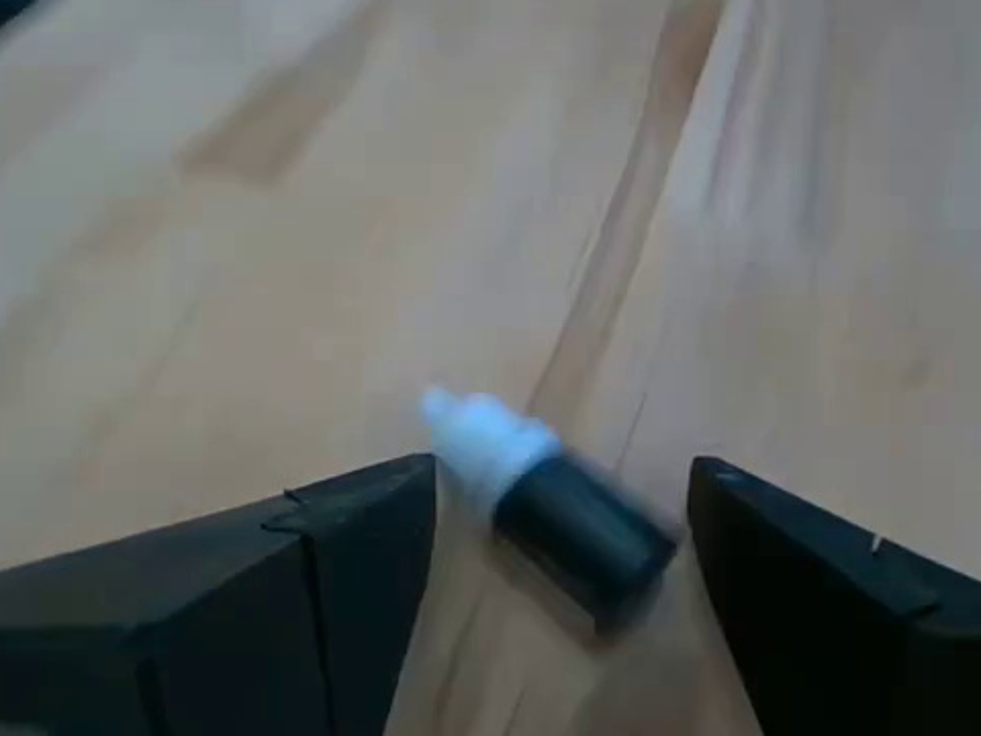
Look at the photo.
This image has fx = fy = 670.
**Tell me the x, y and z of the bottle as seen from the camera, in inches, with x forward, y left, z up.**
(4.1, -0.2, -0.8)

